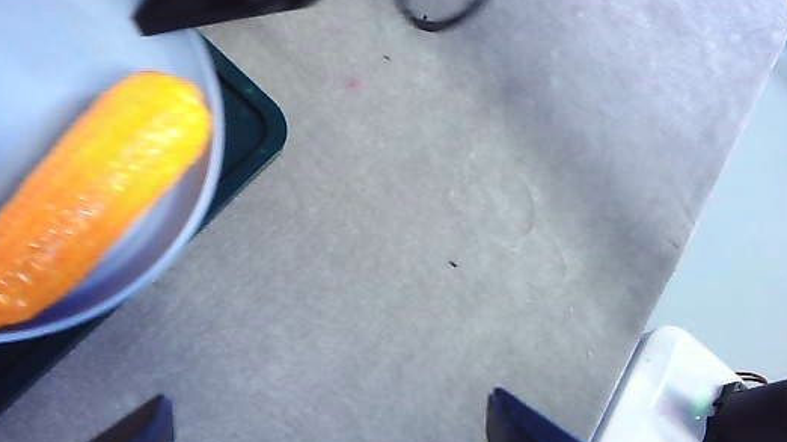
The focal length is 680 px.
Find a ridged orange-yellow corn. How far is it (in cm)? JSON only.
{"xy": [142, 133], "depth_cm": 29.6}
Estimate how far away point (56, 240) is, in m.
0.28
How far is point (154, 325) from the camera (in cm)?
34.3
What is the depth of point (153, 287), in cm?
35.0
